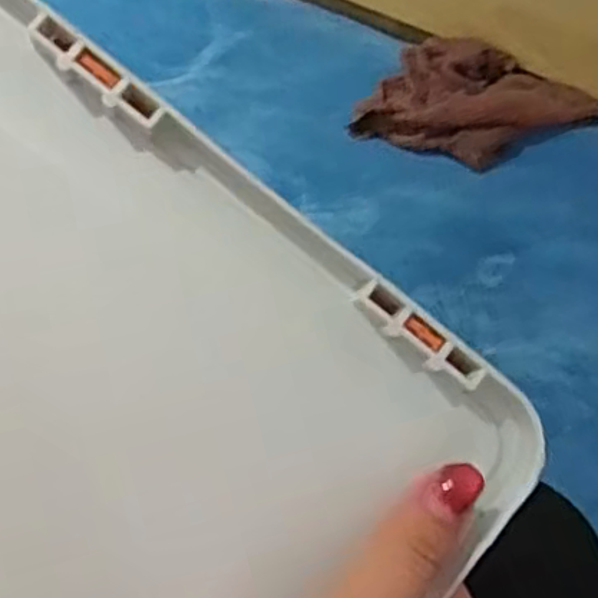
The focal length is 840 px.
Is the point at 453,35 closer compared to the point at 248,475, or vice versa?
the point at 248,475

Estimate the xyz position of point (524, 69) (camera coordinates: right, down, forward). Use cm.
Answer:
(19.9, -20.3, 75.9)

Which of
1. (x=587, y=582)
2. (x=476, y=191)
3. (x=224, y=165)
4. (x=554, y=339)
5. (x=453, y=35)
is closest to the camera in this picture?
(x=224, y=165)

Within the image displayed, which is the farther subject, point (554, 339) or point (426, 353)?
point (554, 339)

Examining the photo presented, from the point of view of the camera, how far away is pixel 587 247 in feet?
2.23

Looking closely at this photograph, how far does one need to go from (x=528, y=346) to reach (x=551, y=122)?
0.22m

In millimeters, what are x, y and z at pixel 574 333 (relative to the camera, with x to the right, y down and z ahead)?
(207, 26, 638)

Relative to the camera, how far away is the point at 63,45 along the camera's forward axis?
21.6 centimetres

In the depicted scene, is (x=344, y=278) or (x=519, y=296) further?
(x=519, y=296)

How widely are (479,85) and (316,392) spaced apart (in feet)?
1.84

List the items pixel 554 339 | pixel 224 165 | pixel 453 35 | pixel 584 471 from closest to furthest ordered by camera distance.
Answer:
pixel 224 165, pixel 584 471, pixel 554 339, pixel 453 35

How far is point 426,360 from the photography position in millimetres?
226

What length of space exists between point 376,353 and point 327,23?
0.69 metres

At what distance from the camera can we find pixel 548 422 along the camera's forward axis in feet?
1.94

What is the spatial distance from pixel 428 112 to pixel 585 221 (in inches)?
6.34

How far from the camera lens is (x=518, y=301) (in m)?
0.66

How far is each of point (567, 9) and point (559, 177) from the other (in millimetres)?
152

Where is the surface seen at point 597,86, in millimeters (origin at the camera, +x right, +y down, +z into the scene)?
(260, -185, 750)

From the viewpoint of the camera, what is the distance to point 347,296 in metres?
0.23

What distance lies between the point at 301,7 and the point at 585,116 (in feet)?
1.03

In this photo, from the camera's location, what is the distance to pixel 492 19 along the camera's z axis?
30.83 inches

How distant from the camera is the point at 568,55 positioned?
2.479ft

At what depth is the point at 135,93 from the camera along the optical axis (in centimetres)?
21.8
